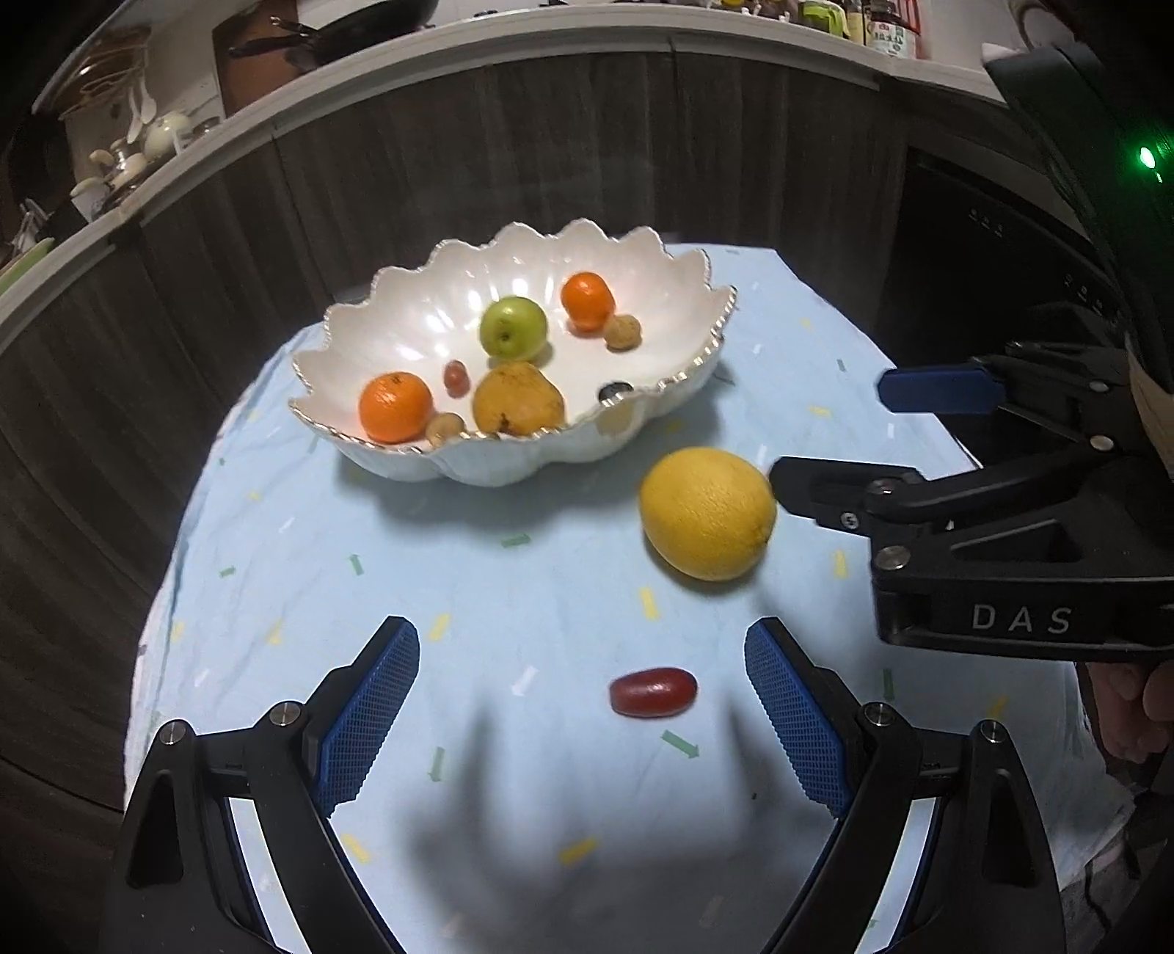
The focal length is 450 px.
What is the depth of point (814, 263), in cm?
65.0
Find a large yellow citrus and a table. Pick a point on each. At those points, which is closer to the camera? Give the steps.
Large yellow citrus: pixel (709, 512), depth ≈ 16.7 cm
Table: pixel (294, 588), depth ≈ 21.2 cm
Comparison: 16.7 < 21.2
Closer: large yellow citrus
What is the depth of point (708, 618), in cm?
18.5
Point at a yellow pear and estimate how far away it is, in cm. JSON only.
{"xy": [518, 401], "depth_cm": 22.7}
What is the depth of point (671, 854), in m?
0.124
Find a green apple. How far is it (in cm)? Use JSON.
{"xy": [512, 328], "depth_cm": 28.0}
